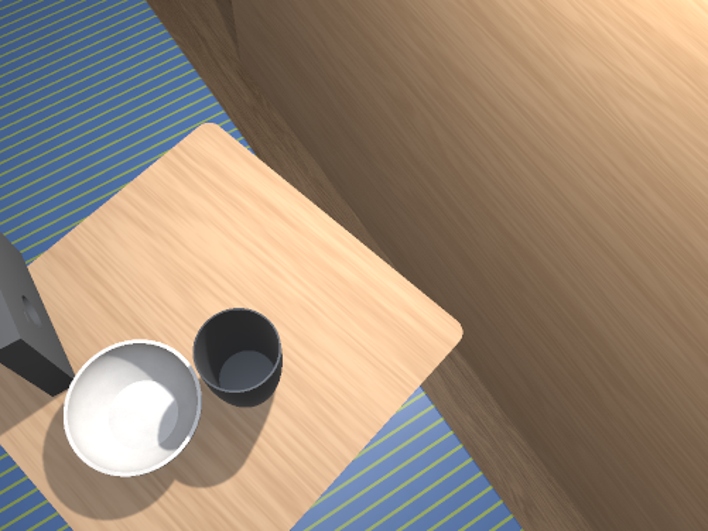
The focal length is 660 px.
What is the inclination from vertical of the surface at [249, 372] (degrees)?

90

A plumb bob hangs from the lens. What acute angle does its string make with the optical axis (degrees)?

25

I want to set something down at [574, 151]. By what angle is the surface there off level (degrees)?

90

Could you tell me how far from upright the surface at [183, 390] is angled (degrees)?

44

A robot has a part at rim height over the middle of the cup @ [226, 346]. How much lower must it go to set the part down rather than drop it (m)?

0.10

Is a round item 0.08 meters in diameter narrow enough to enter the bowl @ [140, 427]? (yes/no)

yes

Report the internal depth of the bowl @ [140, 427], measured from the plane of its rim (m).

0.04

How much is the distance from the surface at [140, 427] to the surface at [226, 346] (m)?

0.12

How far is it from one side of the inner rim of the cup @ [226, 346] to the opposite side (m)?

0.08

